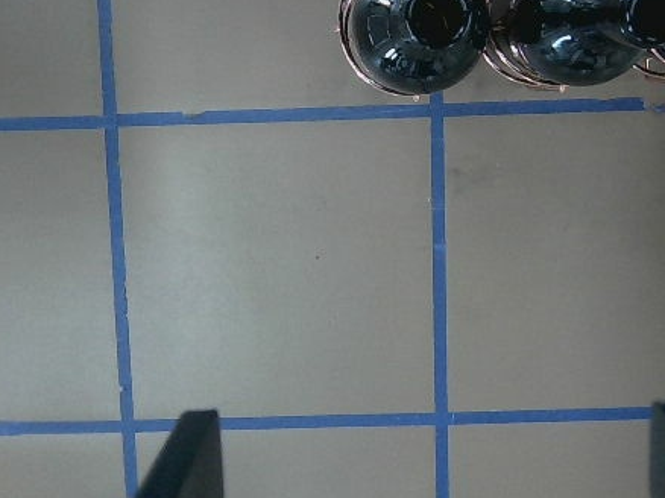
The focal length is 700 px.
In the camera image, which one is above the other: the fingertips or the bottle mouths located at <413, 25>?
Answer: the bottle mouths located at <413, 25>
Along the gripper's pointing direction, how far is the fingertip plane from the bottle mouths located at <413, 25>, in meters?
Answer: 0.115 m
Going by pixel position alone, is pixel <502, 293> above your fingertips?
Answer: yes
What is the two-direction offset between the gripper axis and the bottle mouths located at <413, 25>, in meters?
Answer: 0.001 m right, then 0.101 m up
